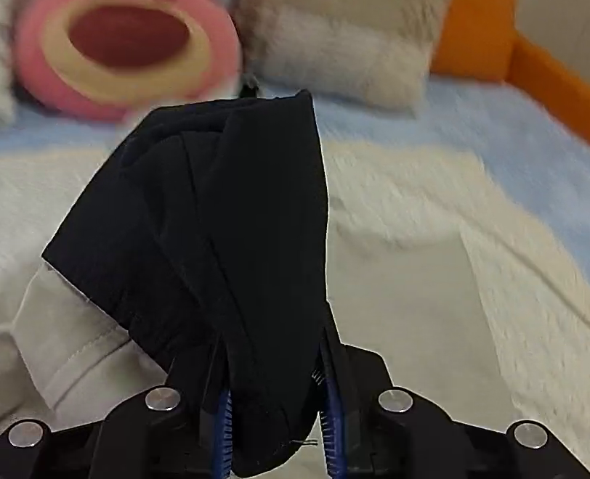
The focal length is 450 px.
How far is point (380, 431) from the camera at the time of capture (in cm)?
7.8

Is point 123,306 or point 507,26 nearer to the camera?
point 123,306

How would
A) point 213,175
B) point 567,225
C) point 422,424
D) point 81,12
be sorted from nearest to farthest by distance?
point 422,424 → point 213,175 → point 81,12 → point 567,225

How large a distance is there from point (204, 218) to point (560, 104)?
42.89 inches

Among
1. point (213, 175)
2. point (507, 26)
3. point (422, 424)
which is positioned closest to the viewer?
point (422, 424)

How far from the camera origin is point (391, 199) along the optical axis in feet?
1.946

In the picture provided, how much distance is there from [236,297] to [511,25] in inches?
44.66

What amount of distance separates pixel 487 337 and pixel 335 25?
52.7 centimetres

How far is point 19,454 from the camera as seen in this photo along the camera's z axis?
0.200 ft

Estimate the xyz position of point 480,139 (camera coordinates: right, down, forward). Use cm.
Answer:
(36.8, -19.0, 81.1)

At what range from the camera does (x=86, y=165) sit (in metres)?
0.506

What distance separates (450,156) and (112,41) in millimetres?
571

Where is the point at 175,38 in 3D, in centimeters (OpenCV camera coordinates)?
(-16.3, -27.6, 55.3)

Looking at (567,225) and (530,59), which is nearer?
(567,225)

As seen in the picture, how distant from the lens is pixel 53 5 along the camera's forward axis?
1.634ft

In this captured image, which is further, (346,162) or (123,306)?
(346,162)

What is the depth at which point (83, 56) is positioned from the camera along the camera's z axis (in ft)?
1.675

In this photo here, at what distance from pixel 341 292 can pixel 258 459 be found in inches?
12.64

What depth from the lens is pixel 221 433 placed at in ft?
0.256

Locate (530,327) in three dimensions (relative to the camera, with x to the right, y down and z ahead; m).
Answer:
(0.271, 0.105, 0.456)

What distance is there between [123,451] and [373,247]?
0.426 m

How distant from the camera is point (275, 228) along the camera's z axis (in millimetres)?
102

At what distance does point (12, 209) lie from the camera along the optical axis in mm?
427
